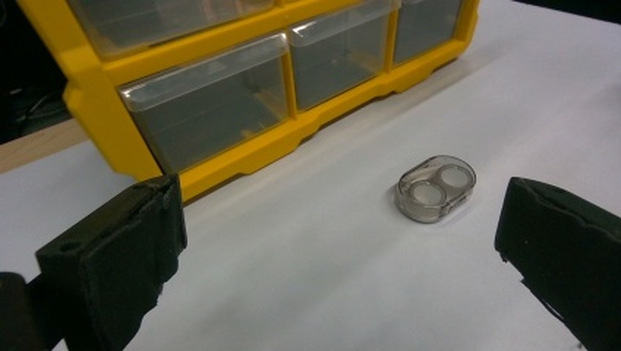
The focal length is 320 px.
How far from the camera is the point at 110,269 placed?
2.34 inches

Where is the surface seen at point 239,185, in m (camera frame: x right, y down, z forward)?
(-0.060, 0.008, 0.269)

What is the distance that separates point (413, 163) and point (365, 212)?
0.232ft

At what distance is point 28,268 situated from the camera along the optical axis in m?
0.22

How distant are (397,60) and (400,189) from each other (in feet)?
0.56

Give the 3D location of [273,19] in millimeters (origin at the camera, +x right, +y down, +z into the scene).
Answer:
(-26, -107, 216)

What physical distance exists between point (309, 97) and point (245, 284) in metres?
0.17

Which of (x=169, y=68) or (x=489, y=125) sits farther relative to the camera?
(x=489, y=125)

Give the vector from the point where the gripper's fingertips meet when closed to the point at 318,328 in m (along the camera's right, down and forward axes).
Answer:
(-0.005, 0.082, 0.072)

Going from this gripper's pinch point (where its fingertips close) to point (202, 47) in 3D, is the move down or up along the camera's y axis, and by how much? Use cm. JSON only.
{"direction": "up", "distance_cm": 8.7}

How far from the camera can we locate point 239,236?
23.3 centimetres

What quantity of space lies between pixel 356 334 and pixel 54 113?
183.1cm

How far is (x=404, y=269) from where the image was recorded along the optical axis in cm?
20.8

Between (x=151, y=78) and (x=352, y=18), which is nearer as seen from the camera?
(x=151, y=78)

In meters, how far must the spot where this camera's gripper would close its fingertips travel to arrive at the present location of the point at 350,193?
0.14

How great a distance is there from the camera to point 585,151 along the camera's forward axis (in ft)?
0.90

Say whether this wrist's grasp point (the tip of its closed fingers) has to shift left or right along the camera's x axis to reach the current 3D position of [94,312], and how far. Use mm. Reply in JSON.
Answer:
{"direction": "left", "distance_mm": 48}

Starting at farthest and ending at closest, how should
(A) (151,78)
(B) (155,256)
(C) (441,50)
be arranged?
(C) (441,50)
(A) (151,78)
(B) (155,256)

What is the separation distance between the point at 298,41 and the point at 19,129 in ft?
5.72

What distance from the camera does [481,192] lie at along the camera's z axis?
0.25 metres

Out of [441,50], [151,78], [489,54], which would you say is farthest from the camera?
[489,54]

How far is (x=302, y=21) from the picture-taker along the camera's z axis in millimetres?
232

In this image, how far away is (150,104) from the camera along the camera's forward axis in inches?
7.37

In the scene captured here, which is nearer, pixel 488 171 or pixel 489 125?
pixel 488 171

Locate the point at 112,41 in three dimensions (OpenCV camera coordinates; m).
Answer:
(-0.107, -0.072, 0.169)

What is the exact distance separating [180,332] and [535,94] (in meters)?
0.39

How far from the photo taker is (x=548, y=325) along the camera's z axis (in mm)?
180
